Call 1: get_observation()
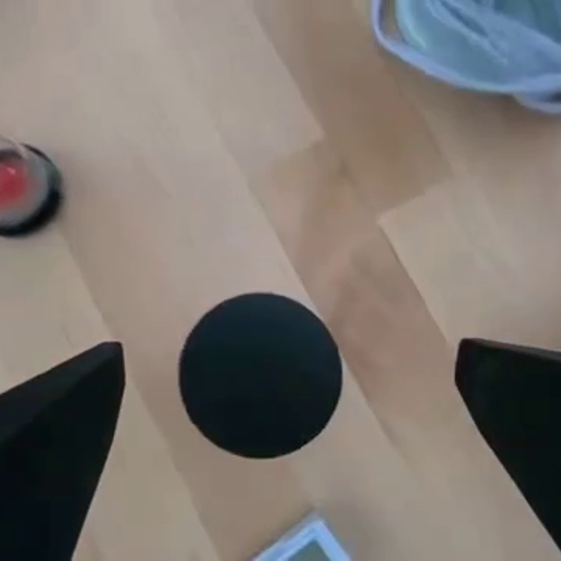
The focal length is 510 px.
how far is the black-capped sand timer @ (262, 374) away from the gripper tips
Roughly 1.4 inches.
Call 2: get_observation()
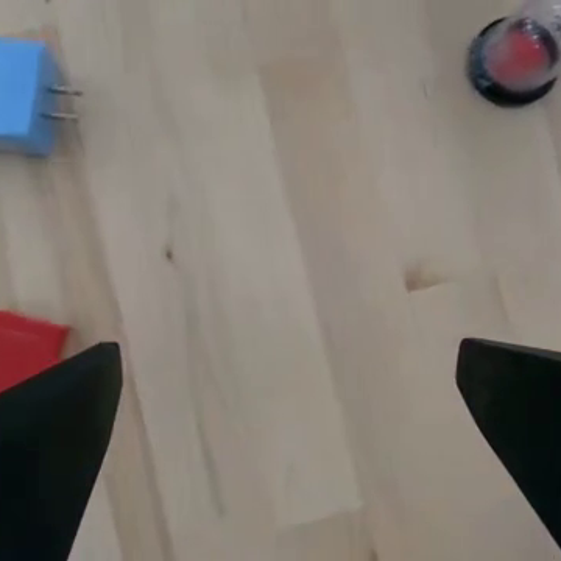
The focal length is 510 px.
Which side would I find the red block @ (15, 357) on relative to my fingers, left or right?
Left for the red block @ (15, 357).
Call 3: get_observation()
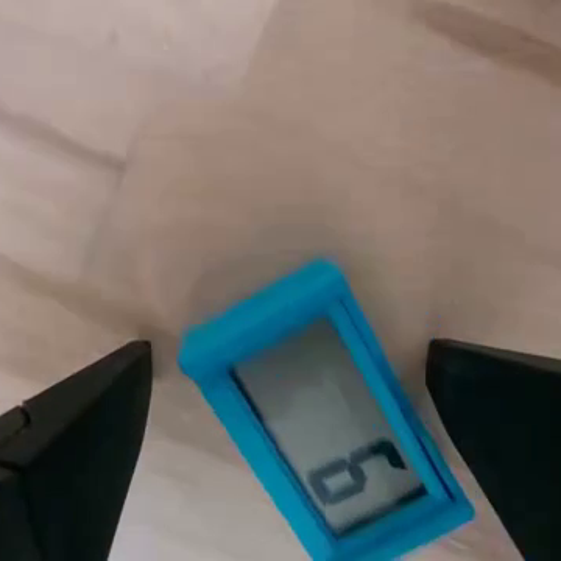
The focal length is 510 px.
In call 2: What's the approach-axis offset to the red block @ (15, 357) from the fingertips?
The red block @ (15, 357): 4.1 inches.
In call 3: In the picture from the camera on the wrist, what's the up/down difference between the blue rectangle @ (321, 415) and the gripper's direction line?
About 0.3 inches down.
